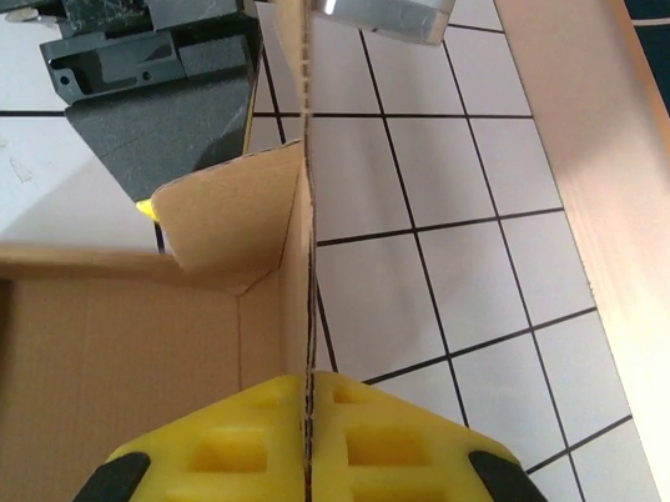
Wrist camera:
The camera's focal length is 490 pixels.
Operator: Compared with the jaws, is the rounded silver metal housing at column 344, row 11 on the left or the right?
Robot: right
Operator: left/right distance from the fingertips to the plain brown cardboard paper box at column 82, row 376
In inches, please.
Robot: 4.4 left
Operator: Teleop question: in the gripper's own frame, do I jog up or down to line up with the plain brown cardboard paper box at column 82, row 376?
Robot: down
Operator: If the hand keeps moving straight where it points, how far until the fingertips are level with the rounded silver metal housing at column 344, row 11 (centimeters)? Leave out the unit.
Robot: 8.9
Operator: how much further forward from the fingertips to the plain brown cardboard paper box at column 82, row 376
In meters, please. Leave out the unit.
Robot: 0.124
